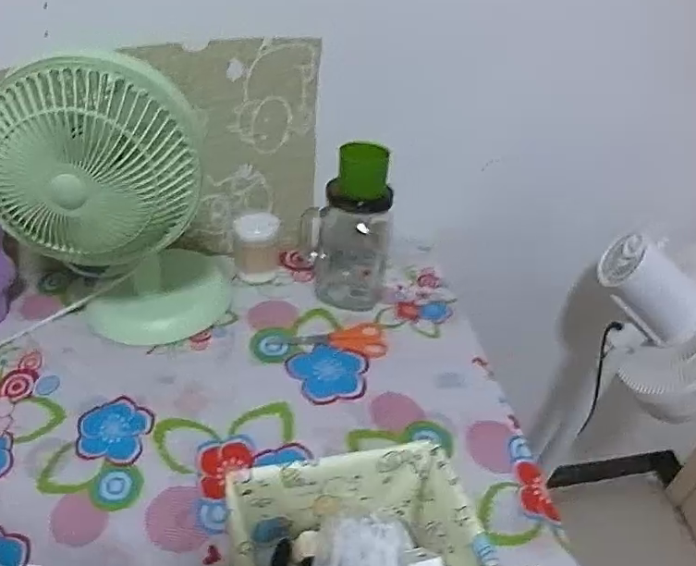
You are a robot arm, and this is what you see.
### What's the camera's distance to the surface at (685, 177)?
Measured from the camera, the surface at (685, 177) is 821 mm away.

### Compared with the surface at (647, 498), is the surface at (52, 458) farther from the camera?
No

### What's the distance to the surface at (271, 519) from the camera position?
Measured from the camera, the surface at (271, 519) is 377 mm away.

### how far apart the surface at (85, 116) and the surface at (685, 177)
The surface at (85, 116) and the surface at (685, 177) sit about 867 mm from each other.

